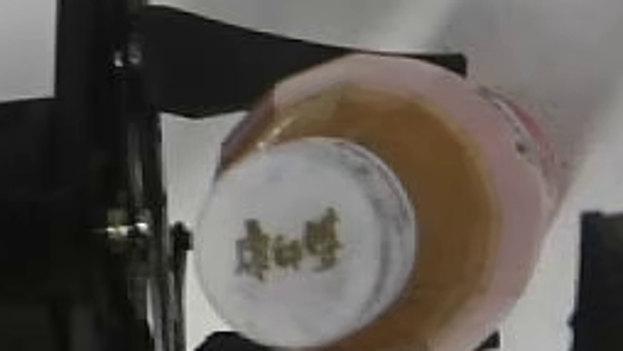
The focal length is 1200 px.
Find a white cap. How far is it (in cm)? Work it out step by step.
Pixel: (307, 239)
Edges: (205, 291), (402, 193)
Size in pixels = √((402 − 205)² + (291 − 193)²) = 220 px
Physical size ≈ 3.1 cm
Depth = focal length × physical size / size in pixels = 1200 × 3.1 / 220 = 16.9 cm
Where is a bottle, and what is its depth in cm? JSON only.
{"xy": [383, 202], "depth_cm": 16.7}
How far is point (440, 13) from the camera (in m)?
0.39
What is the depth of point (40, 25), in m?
0.42
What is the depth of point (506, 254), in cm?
20.5
